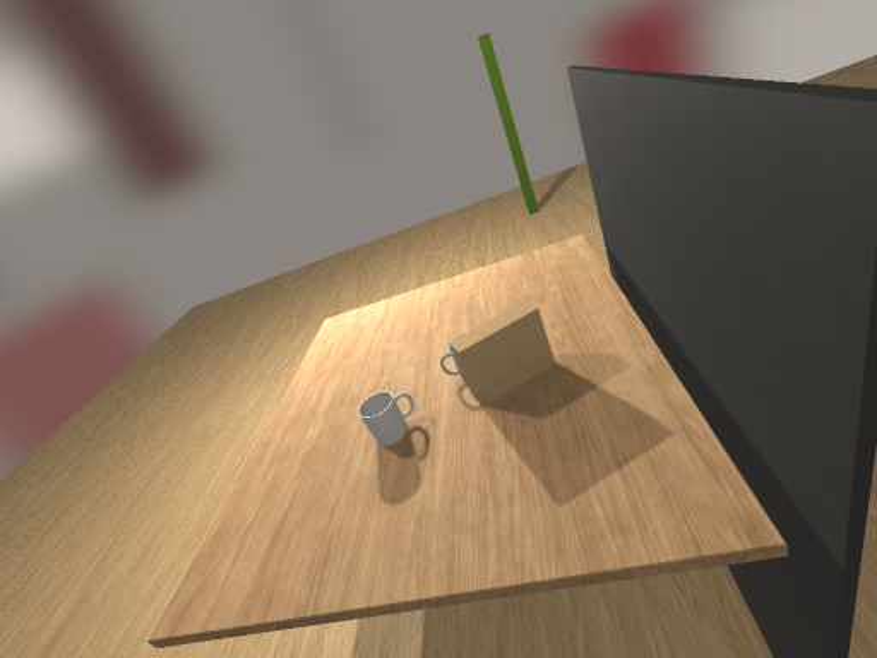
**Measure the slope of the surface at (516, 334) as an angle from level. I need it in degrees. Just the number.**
90

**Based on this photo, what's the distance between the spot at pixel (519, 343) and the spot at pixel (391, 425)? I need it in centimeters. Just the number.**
35.8

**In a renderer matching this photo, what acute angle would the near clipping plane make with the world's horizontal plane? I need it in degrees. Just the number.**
62

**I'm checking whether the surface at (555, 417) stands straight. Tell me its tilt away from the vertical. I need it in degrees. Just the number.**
90

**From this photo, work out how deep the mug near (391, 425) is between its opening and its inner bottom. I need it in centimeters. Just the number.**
9.4

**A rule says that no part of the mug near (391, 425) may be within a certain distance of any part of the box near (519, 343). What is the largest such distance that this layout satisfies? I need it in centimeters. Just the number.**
13.9

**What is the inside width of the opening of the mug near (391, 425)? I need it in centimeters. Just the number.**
8.6

